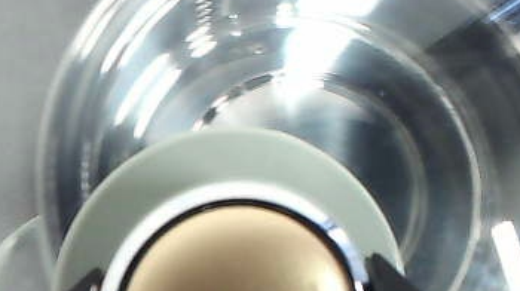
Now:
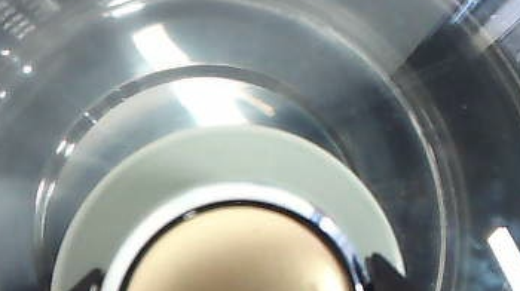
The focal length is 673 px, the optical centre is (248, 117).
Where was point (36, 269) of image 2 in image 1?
hidden
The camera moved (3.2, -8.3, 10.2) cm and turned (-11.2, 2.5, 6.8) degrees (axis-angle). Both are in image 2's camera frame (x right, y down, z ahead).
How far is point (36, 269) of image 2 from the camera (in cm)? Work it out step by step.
Same point in image 1: hidden, so can't triangulate
Depth by eye ~ 26.1 cm
